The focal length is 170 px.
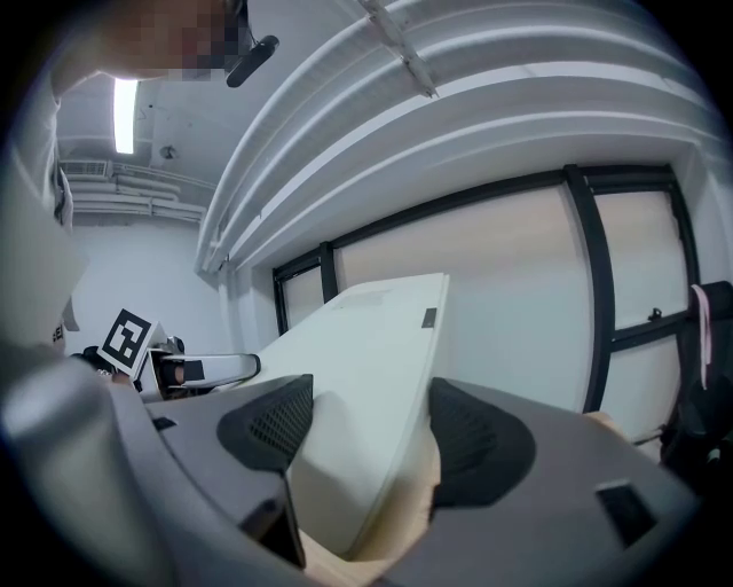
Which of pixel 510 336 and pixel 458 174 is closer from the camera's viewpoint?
pixel 458 174

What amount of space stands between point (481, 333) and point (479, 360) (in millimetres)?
154

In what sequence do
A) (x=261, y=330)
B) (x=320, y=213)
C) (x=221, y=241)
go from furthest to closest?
(x=261, y=330), (x=221, y=241), (x=320, y=213)

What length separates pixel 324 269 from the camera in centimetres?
130.7

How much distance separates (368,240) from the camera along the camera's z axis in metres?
1.185

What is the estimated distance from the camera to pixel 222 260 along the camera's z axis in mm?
1638

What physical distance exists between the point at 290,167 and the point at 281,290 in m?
1.353

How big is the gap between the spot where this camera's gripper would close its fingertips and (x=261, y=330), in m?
1.919

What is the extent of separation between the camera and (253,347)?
1660mm

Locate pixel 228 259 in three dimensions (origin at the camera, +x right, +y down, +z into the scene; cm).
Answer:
(-179.2, -41.8, 184.4)

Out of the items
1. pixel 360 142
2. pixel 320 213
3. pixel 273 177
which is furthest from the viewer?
pixel 320 213

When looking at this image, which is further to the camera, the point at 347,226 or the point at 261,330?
the point at 261,330

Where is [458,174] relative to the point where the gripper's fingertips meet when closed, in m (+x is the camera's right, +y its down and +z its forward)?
(0.412, -0.582, 0.533)

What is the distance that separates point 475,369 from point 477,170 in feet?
3.245

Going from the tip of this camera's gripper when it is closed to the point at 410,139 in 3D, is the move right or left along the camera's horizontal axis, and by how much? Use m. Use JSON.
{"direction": "right", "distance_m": 0.200}

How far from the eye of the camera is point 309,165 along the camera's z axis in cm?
77.2

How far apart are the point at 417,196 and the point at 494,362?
96.4 cm

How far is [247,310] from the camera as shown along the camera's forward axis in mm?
1699

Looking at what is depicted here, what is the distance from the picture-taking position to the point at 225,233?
1209 mm

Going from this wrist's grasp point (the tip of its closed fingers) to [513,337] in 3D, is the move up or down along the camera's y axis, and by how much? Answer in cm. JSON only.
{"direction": "down", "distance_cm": 17.3}

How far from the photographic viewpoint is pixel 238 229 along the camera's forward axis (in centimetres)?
115.5

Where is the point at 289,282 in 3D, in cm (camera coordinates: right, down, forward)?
(-83.1, -10.2, 171.8)

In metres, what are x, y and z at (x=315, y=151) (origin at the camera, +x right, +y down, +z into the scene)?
(-0.243, -0.644, 0.648)

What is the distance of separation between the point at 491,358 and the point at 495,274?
43.5 centimetres

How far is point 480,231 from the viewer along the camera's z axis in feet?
2.568

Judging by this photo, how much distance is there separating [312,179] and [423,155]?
618 millimetres
